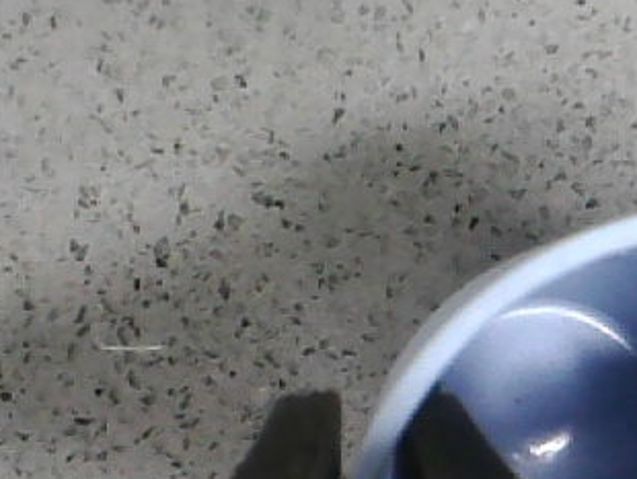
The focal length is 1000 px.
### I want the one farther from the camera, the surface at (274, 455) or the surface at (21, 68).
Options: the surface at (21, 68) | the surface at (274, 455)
the surface at (21, 68)

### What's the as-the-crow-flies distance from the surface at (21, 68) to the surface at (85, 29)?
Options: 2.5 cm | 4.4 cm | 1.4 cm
1.4 cm

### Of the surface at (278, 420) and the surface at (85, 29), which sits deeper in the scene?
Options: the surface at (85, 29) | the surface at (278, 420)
the surface at (85, 29)

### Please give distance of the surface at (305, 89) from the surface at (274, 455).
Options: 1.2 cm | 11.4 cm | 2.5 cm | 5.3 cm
11.4 cm

